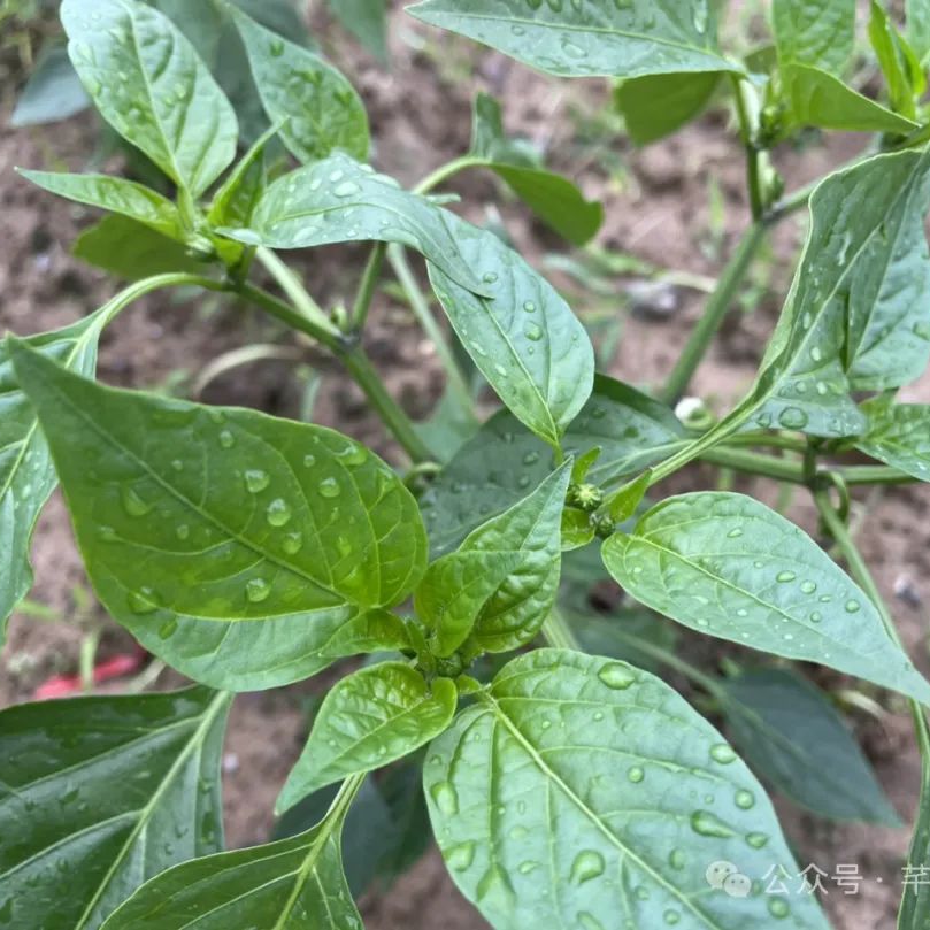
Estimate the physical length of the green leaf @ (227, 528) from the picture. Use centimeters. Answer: roughly 8.1 cm
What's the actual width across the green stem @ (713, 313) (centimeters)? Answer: roughly 0.7 cm
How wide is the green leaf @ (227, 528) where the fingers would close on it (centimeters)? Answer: roughly 4.8 cm
